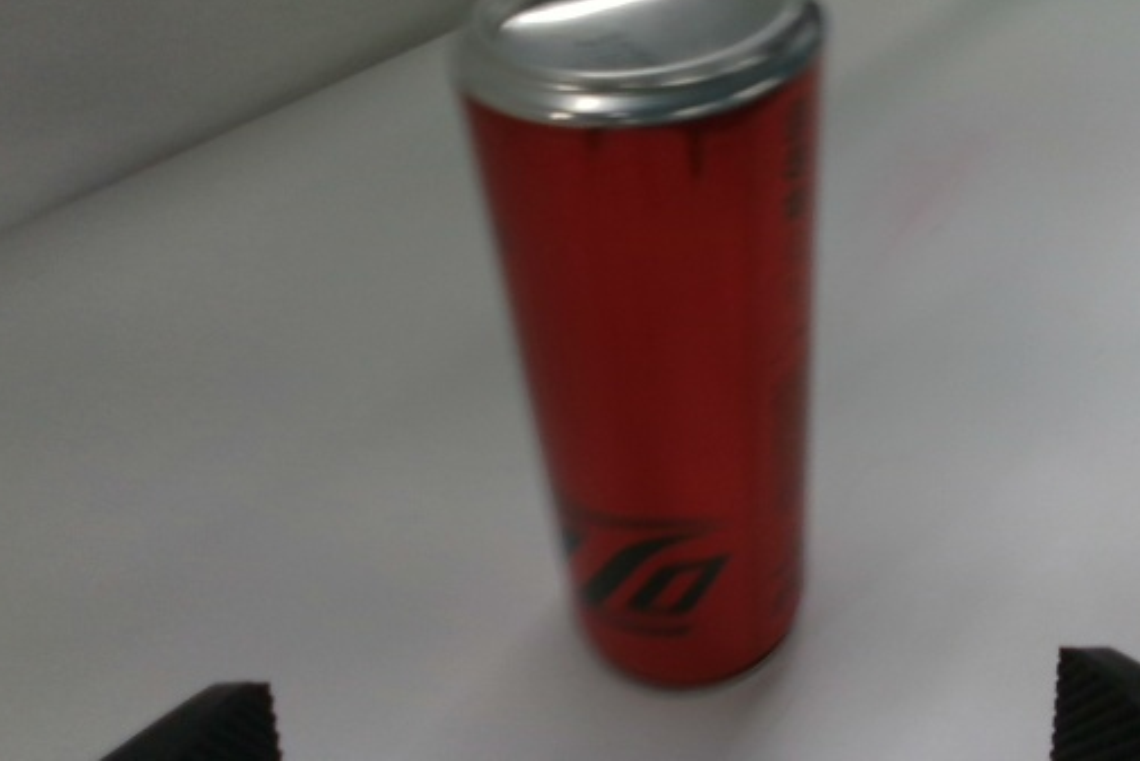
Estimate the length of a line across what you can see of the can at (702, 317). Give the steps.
Actual span ≈ 4.8 cm
Edge pixels: (513, 317), (809, 317)
Span in pixels = 809 - 513 = 296 px
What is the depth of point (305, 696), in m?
0.220
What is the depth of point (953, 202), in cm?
31.1
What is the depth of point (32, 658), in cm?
23.5
